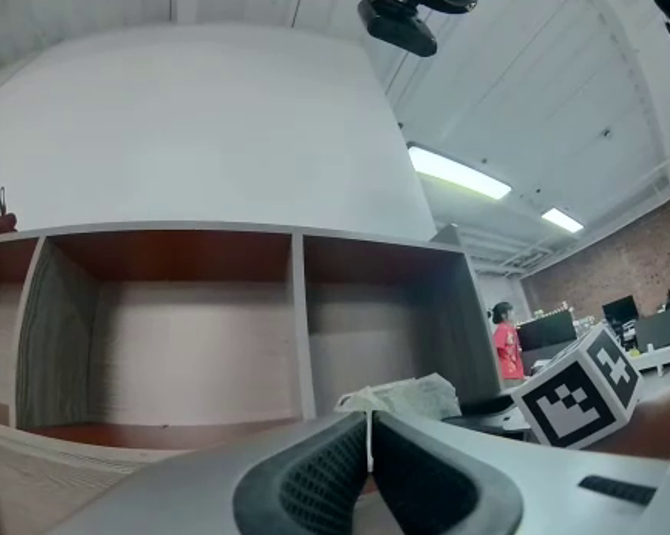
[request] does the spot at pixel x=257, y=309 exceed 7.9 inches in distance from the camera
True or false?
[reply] True.
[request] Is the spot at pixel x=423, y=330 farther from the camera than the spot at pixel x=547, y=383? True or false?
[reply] True.
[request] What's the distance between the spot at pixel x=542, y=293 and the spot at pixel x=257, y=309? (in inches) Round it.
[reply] 292 inches.
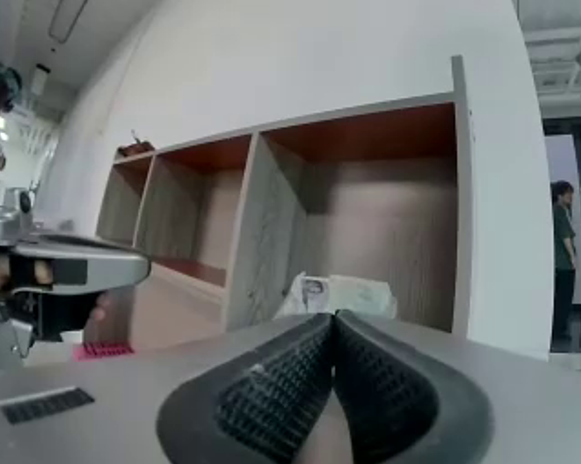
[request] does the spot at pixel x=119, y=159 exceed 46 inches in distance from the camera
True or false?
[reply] False.
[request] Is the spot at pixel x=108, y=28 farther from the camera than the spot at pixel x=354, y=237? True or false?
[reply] True.
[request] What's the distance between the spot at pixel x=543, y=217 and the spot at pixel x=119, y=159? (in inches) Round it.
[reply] 37 inches.
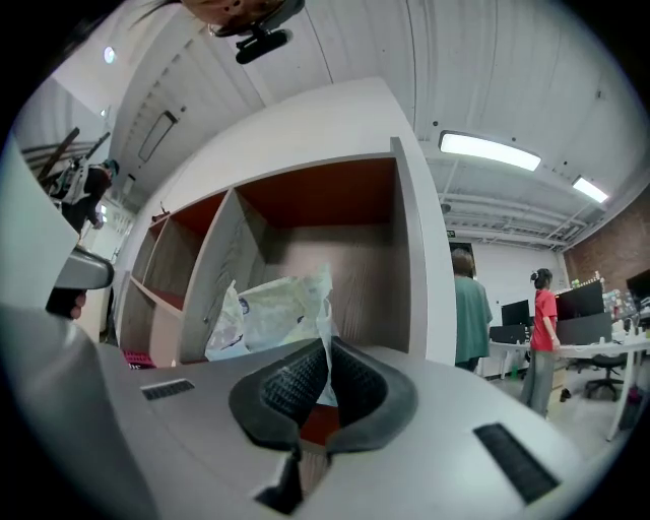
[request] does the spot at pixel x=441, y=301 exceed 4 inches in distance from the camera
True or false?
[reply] True.
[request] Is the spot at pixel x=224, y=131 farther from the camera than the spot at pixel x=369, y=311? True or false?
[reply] True.
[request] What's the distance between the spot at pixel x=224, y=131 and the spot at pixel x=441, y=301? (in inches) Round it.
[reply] 97 inches.
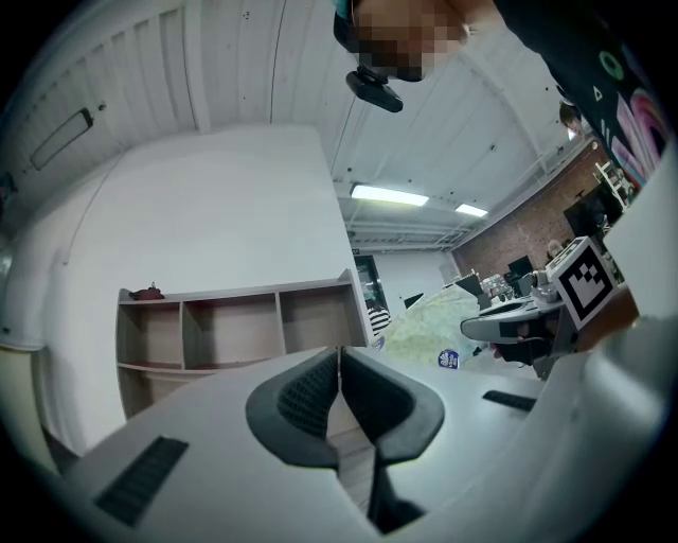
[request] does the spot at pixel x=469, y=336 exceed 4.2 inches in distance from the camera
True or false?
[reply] True.
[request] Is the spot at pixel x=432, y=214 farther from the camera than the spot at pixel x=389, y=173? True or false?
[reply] True.
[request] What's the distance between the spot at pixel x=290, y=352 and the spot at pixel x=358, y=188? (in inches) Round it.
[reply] 82 inches.
